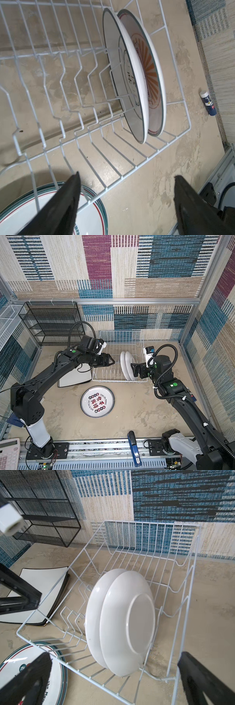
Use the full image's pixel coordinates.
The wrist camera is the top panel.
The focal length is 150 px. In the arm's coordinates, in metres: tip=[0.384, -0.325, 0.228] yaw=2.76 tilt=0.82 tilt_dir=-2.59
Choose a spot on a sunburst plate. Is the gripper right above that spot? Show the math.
Sunburst plate: pixel (149, 70)
Spot straight below the gripper: (64, 147)
Offset right in the picture ≈ 0.059 m
Offset up in the picture ≈ 0.097 m
Picture right, in the arm's axes = (cos(yaw), sin(yaw)) = (cos(2.76), sin(2.76)) = (-0.928, 0.372)
Picture up, in the arm's axes = (-sin(yaw), cos(yaw)) = (-0.372, -0.928)
Move = offset right × picture right + offset up × picture up = 0.059 × (-0.928, 0.372) + 0.097 × (-0.372, -0.928) = (-0.091, -0.068) m
Goal = tip + move = (0.384, -0.325) + (-0.091, -0.068) = (0.293, -0.393) m
Length of the move = √((-0.091)² + (-0.068)²) = 0.114 m
Lined up (within 0.02 m)? 0.114 ≥ 0.02, so no
